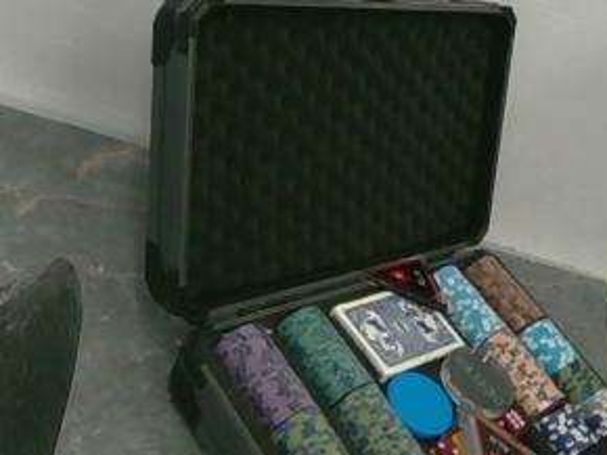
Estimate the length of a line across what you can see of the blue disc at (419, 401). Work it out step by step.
True size ≈ 4.6 cm
Edge pixels: (402, 374), (440, 432)
Size in pixels = √((440 − 402)² + (432 − 374)²) = 69 px
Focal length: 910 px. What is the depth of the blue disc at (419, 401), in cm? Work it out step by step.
Depth = focal length × true size / size in pixels = 910 × 4.6 / 69 = 60.7 cm
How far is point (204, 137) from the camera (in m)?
0.572
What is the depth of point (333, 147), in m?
0.667
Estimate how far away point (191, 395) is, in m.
0.572
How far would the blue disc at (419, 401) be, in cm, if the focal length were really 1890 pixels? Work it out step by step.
Depth = focal length × true size / size in pixels = 1890 × 4.6 / 69 = 126.0 cm
